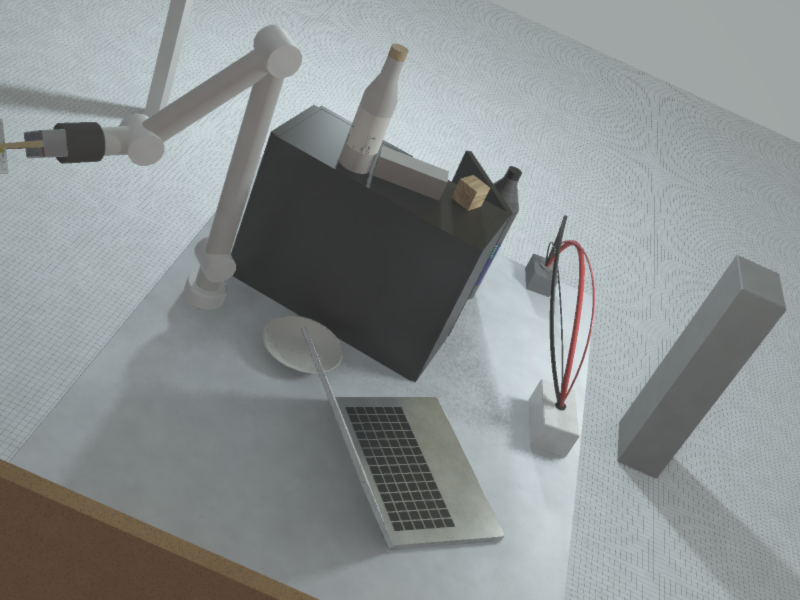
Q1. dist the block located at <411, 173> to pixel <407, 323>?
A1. 0.27 m.

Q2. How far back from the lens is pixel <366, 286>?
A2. 1.79 m.

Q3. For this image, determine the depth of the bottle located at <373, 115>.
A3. 1.66 m.

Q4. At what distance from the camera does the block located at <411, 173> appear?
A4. 1.73 m.

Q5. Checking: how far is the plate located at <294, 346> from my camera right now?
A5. 1.80 m.

